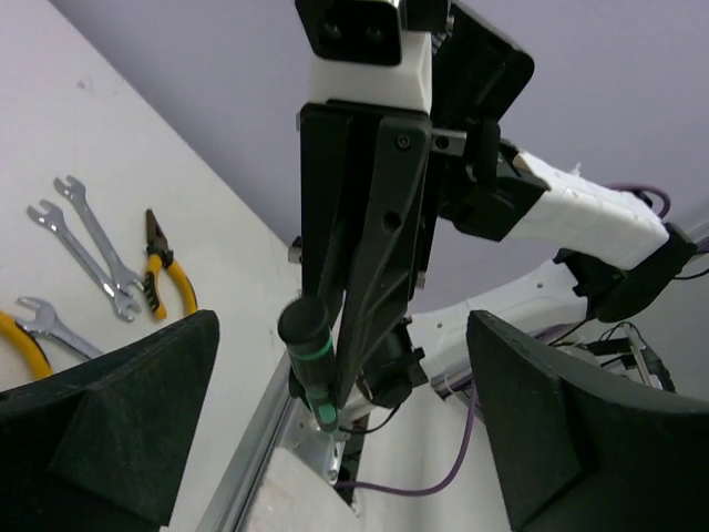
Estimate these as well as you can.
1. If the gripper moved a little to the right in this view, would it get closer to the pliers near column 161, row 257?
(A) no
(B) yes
A
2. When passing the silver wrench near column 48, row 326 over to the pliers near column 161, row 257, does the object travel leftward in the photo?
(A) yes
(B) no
B
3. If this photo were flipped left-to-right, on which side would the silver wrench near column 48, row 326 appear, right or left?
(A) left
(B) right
B
